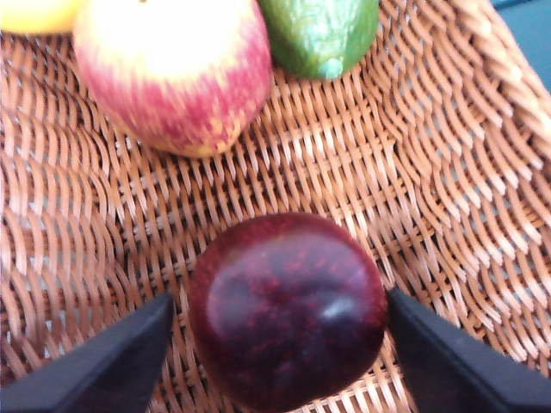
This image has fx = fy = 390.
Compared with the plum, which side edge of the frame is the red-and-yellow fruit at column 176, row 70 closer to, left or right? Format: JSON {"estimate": "left"}
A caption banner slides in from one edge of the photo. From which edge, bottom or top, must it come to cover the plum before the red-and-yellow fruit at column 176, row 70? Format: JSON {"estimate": "bottom"}
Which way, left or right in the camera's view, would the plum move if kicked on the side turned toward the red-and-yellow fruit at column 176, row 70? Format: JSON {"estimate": "right"}
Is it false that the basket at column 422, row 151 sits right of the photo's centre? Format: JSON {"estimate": "no"}
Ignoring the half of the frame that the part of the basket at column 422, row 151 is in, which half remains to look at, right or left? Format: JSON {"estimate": "left"}
